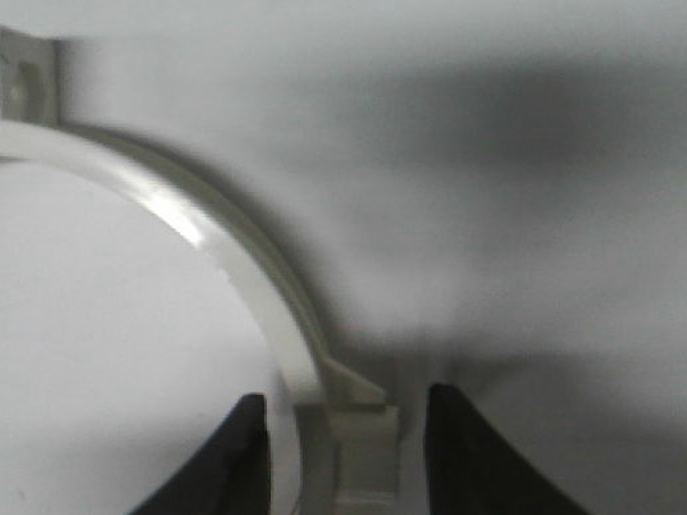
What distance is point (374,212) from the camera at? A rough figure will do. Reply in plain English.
Maybe 12 cm.
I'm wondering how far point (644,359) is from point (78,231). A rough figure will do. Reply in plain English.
It's about 11 cm.
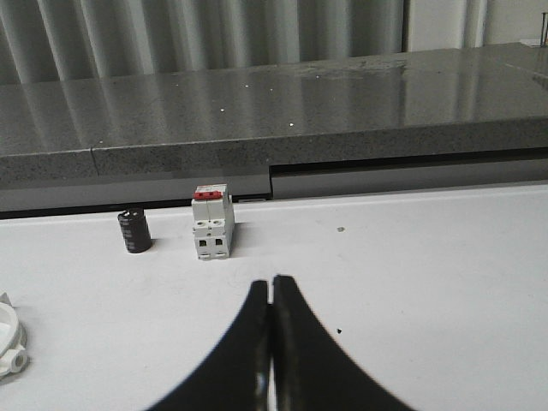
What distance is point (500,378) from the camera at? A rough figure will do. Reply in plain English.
Maybe 30 cm.
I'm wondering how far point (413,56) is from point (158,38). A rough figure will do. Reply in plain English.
It's about 64 cm.
